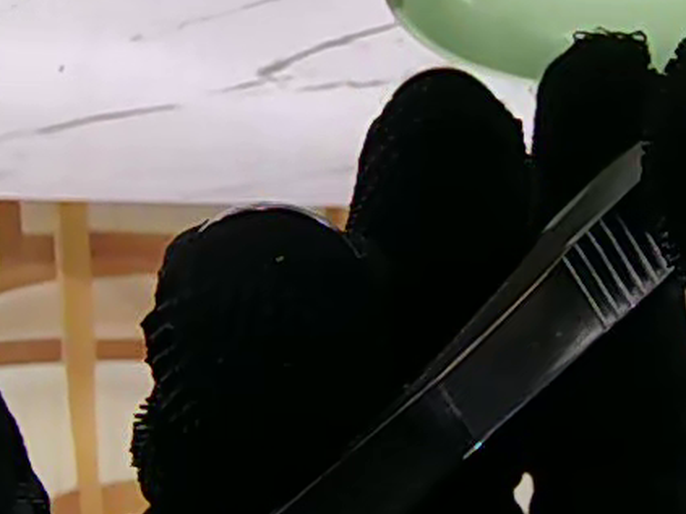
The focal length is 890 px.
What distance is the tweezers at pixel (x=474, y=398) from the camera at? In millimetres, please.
Roughly 94 mm.
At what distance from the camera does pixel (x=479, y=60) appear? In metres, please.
0.133 m or so.
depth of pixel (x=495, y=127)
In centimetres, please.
I'd estimate 10.7 cm.
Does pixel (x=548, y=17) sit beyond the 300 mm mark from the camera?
No.
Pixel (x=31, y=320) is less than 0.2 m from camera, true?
No.
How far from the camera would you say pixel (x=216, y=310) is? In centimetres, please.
That's 9.0 cm.
